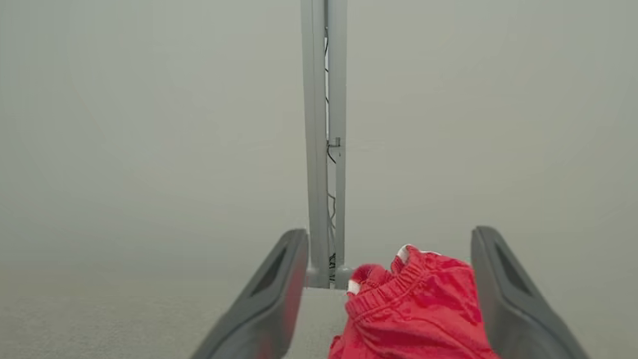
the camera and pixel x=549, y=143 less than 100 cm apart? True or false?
True.

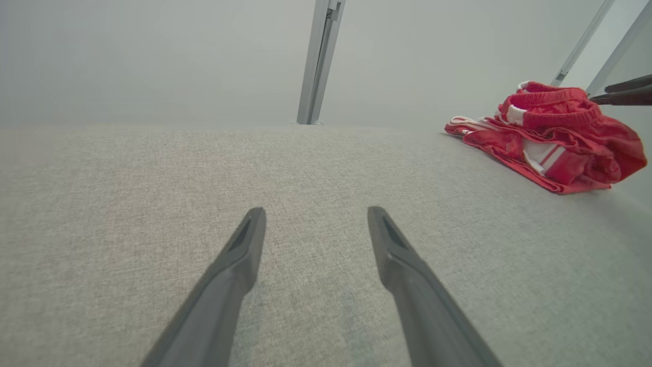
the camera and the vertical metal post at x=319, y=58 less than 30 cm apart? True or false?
False.

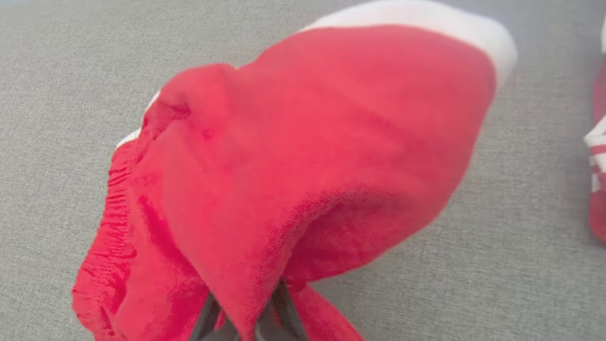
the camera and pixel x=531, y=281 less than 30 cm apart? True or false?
True.

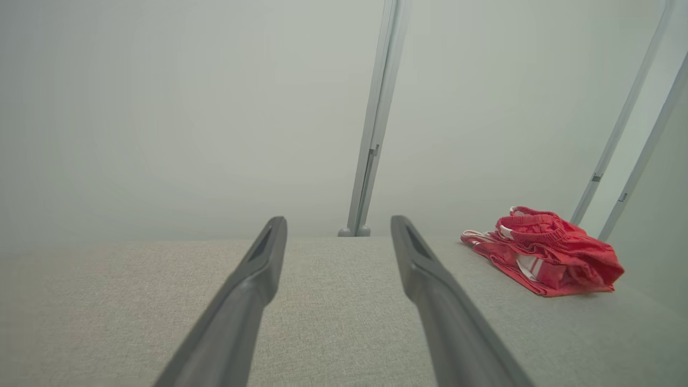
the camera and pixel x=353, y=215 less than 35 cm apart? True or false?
False.

